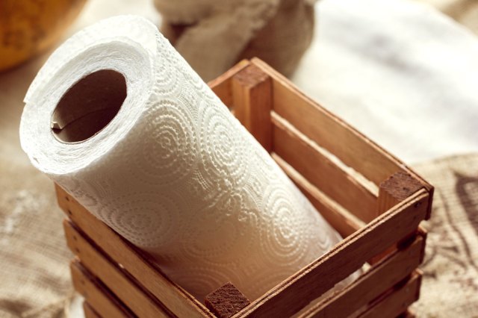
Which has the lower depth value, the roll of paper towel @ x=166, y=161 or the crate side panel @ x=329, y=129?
The roll of paper towel is closer.
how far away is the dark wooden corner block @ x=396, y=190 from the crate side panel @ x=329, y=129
roughly 8 cm
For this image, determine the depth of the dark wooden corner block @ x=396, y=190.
I'd estimate 74 cm.
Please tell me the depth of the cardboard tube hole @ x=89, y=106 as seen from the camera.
The camera is 72 cm from the cardboard tube hole @ x=89, y=106.
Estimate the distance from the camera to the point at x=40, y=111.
The depth is 70 cm.
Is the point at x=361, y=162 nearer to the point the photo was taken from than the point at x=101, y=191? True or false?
false
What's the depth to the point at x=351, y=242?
Roughly 72 cm.
